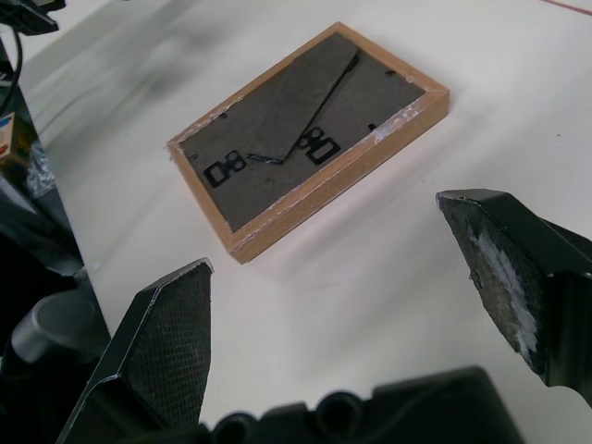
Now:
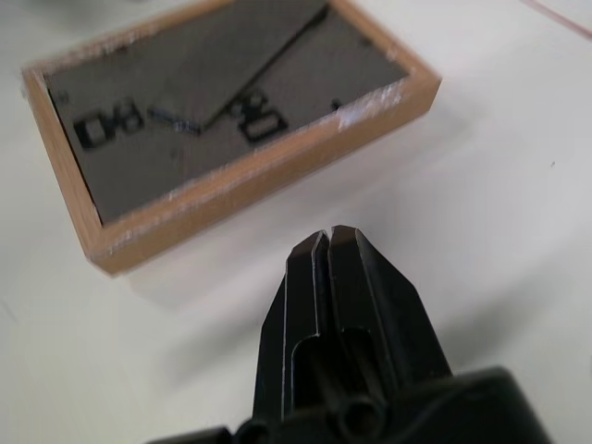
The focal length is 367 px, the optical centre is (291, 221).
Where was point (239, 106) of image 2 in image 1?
[305, 141]
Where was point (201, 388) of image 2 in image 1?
[307, 326]
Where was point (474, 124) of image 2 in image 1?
[490, 112]
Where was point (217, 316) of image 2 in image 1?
[311, 281]
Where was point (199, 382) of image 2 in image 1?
[305, 322]
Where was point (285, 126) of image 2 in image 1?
[338, 148]
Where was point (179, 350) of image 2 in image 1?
[290, 304]
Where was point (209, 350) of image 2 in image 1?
[309, 302]
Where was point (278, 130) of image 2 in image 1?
[334, 152]
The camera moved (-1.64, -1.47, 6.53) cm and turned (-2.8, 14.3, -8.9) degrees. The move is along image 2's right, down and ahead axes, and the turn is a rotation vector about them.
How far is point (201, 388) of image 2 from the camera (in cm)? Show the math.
Same point in image 1: (307, 326)
Lens distortion: small
Without the rotation = (307, 326) rotated by (2.8, -14.3, 8.9) degrees = (200, 303)
Shift in y = 303 - 388 = -85 px
Pixels from centre = 303 - 221 = 82 px
Depth = (focal length · move down - pixels from centre · move ahead) / shift = (367 · (-1.47) - 82 · 6.53) / (-85) = (-539.49 - 535.46) / (-85) = -1074.95 / (-85) = 12.6 cm
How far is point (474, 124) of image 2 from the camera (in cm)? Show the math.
Same point in image 1: (490, 112)
Lens distortion: small
Without the rotation = (490, 112) rotated by (2.8, -14.3, 8.9) degrees = (400, 127)
Shift in x = 400 - 474 = -74 px
Pixels from centre = 400 - 291 = 109 px
Depth = (focal length · move right - pixels from centre · move ahead) / shift = (367 · (-1.64) - 109 · 6.53) / (-74) = (-601.88 - 711.77) / (-74) = -1313.65 / (-74) = 17.8 cm
